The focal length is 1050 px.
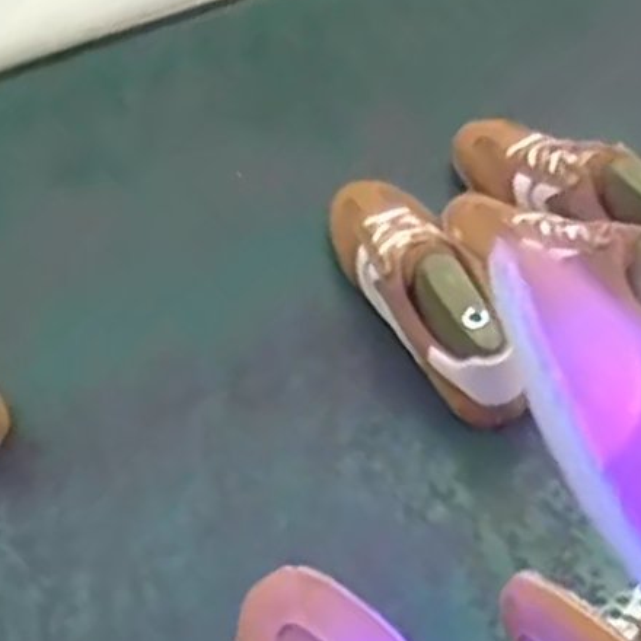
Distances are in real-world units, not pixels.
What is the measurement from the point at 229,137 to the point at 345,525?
0.455 meters

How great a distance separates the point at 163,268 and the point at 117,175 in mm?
143

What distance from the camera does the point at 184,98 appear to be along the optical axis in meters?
1.078

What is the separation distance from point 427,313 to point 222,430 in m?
0.180

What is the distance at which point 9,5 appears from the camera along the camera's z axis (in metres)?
1.173

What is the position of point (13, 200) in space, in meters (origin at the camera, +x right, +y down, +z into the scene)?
(-0.295, -0.116, 1.015)

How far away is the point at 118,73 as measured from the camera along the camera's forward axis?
1.118 metres

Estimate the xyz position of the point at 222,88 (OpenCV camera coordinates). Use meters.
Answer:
(-0.101, -0.240, 1.085)

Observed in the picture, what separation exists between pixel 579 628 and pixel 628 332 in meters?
0.194

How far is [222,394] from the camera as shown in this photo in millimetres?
829

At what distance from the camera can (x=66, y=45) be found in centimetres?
115.1

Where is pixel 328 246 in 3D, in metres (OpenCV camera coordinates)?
(0.007, -0.064, 0.913)

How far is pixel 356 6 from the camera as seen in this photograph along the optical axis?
1.162 metres

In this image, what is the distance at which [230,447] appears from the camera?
2.582 feet

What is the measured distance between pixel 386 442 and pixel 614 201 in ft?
0.850

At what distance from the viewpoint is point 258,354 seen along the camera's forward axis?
85.4 centimetres

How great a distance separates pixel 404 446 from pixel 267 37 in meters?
0.552

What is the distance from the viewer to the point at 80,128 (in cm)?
106.9
